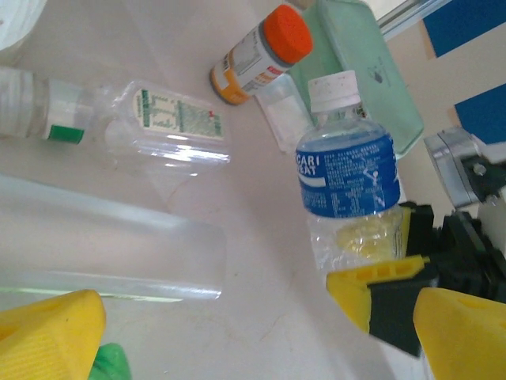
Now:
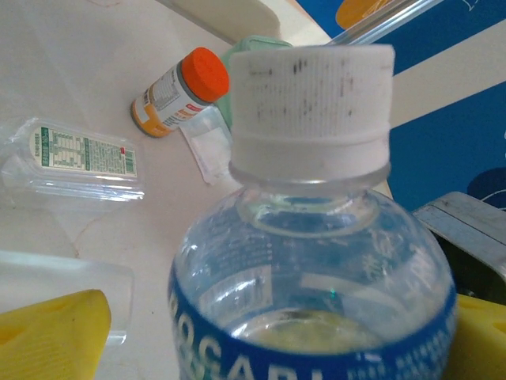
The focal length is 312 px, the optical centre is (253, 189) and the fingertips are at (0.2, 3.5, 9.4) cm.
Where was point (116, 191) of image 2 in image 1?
[206, 153]
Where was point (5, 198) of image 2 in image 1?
[110, 158]
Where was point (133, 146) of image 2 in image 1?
[219, 110]
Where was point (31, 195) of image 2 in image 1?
[132, 155]
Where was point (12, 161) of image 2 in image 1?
[117, 121]
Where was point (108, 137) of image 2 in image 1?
[197, 101]
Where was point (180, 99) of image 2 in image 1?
[262, 61]
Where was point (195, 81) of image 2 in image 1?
[279, 41]
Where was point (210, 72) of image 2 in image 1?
[294, 30]
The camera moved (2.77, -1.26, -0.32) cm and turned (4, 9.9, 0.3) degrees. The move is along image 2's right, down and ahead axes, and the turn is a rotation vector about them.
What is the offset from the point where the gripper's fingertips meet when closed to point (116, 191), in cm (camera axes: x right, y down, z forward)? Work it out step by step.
In image 1: (206, 153)
Lens distortion: small
Corrected for the turn = (206, 153) rotated by (-4, -9.9, -0.3) degrees = (149, 174)
Parallax in x = 149 − 116 = 33 px
Pixels from centre = 149 − 253 = -104 px
Depth = (focal length × move right − pixels from centre × move ahead) ÷ parallax = (312 × 2.77 − (-104) × (-0.32)) ÷ 33 = (864.24 − 33.28) ÷ 33 = 830.96 ÷ 33 = 25.2 cm
Right of the camera = (x − centre x) × depth ÷ focal length = (116 − 253) × 25.2 ÷ 312 = -11.1 cm
Down from the camera = (y − centre y) × depth ÷ focal length = (191 − 189) × 25.2 ÷ 312 = 0.2 cm
Offset = (right, down, depth) − fingertips = (-11.1, 0.2, 25.2) − (0.2, 3.5, 9.4) = (-11.3, -3.3, 15.8) cm
Between the fingers? no
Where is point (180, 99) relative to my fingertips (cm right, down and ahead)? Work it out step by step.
In image 1: (262, 61)
Lens distortion: small
Corrected for the turn = (262, 61) rotated by (-4, -9.9, -0.3) degrees = (208, 85)
Parallax in x = 208 − 180 = 28 px
Pixels from centre = 208 − 253 = -45 px
Depth = (focal length × move right − pixels from centre × move ahead) ÷ parallax = (312 × 2.77 − (-45) × (-0.32)) ÷ 28 = (864.24 − 14.4) ÷ 28 = 849.84 ÷ 28 = 30.4 cm
Right of the camera = (x − centre x) × depth ÷ focal length = (180 − 253) × 30.4 ÷ 312 = -7.1 cm
Down from the camera = (y − centre y) × depth ÷ focal length = (99 − 189) × 30.4 ÷ 312 = -8.8 cm
Offset = (right, down, depth) − fingertips = (-7.1, -8.8, 30.4) − (0.2, 3.5, 9.4) = (-7.3, -12.3, 21.0) cm
Between the fingers? no
